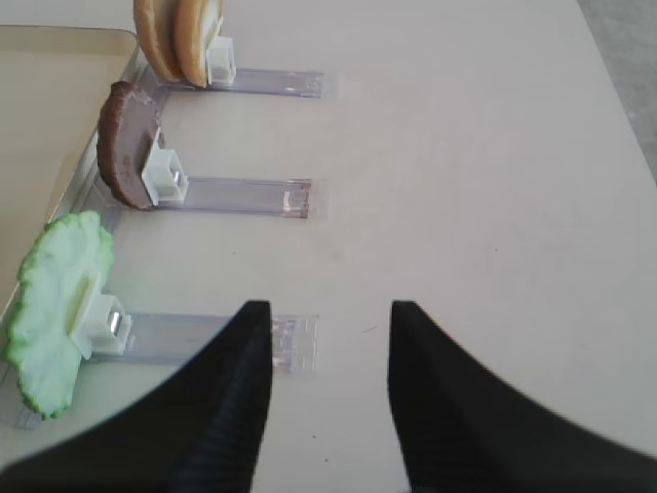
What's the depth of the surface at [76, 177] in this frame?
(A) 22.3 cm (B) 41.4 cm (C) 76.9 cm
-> B
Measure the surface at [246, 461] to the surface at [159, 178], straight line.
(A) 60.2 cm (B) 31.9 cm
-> B
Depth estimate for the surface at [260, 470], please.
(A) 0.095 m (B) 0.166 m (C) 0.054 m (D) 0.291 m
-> D
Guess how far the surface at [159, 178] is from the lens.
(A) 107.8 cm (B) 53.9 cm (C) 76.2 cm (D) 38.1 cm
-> D
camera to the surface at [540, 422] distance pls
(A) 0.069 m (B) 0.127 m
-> A
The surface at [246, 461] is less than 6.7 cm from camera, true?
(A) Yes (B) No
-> B
